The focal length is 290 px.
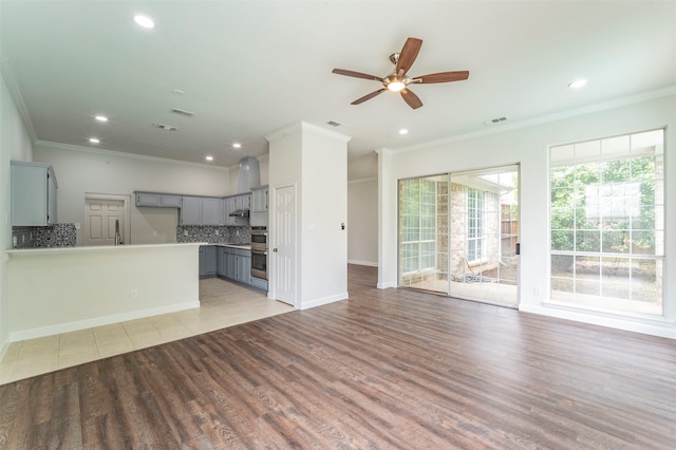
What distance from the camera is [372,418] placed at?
2.07 m

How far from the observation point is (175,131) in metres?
5.20

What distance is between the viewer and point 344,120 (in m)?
4.61

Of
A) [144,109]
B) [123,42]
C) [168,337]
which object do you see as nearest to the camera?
[123,42]

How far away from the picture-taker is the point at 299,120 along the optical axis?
4613mm

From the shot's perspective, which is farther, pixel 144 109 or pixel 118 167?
pixel 118 167

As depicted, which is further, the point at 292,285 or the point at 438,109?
the point at 292,285

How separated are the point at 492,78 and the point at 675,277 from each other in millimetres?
3350

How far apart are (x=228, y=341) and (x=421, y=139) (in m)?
4.84

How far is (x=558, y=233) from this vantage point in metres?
4.45

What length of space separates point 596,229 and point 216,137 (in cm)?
650

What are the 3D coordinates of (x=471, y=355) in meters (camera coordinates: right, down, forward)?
(1.44, 1.40, 3.08)

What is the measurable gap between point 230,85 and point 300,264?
2793 millimetres

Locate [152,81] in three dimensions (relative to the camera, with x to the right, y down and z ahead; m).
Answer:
(-2.20, -1.70, 3.39)

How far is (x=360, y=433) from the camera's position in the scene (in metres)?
1.92

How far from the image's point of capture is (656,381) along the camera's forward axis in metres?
2.57

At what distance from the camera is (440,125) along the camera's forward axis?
485 centimetres

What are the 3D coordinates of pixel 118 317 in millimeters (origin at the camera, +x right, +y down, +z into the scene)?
(-3142, 1325, 4105)

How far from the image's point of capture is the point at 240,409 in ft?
7.13

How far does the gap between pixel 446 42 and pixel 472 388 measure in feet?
10.2

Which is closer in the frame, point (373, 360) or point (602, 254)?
point (373, 360)

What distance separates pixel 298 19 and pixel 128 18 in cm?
139

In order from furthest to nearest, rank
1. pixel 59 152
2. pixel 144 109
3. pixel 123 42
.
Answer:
pixel 59 152 > pixel 144 109 > pixel 123 42
